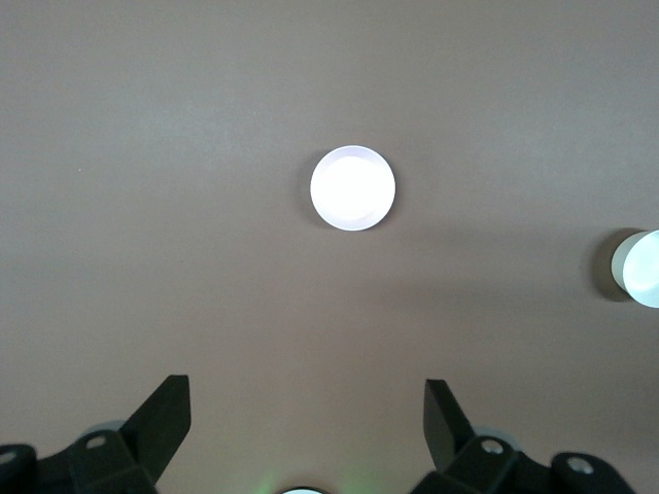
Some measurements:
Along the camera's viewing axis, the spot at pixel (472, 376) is 65.1 centimeters out.
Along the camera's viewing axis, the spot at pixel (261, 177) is 60.7 centimeters out.
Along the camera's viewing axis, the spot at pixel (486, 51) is 57.0 centimeters out.
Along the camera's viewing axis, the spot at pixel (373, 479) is 68.7 centimeters out.
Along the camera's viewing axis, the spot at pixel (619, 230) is 60.8 centimeters out.
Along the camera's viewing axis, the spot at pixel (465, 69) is 57.4 centimeters out.
